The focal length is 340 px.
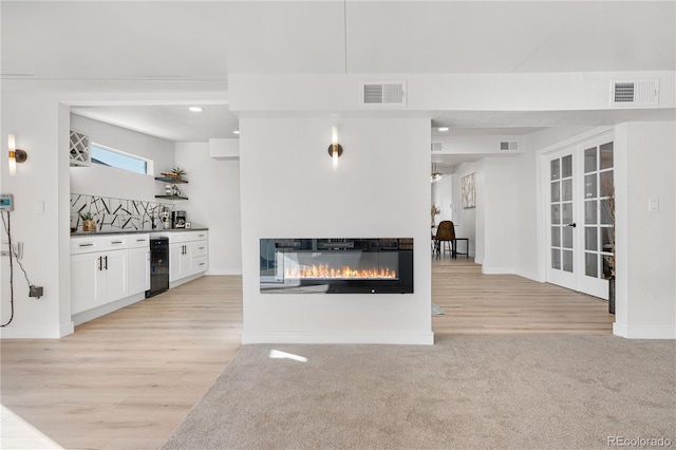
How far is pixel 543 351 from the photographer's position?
2646 mm

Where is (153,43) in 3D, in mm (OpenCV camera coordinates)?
(-1218, -1197, 2258)

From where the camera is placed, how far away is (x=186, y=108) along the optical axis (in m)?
3.96

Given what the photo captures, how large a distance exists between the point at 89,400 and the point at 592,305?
15.8ft

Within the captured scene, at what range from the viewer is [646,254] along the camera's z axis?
296 centimetres

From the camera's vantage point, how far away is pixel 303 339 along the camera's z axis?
113 inches

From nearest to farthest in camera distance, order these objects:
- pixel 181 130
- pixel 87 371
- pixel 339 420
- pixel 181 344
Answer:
pixel 339 420
pixel 87 371
pixel 181 344
pixel 181 130

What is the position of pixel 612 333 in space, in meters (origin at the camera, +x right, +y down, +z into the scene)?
(2.46, 0.97, 3.06)

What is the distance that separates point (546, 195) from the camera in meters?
5.32

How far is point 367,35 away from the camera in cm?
214

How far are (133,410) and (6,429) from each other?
1.90ft

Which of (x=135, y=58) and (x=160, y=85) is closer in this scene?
(x=135, y=58)

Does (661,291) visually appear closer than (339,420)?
No

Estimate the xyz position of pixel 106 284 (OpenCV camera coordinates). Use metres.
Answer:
(-2.55, 0.66, 3.76)

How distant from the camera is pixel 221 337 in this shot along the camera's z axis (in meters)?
3.05

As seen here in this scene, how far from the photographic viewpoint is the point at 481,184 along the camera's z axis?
696 cm

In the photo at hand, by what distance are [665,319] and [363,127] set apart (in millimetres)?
3085

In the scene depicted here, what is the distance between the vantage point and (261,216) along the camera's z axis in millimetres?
2893

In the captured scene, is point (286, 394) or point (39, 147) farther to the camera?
point (39, 147)

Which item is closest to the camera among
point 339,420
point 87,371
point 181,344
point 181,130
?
point 339,420

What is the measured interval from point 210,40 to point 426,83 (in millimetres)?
1586

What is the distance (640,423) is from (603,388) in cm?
35

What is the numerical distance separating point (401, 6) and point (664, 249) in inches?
120
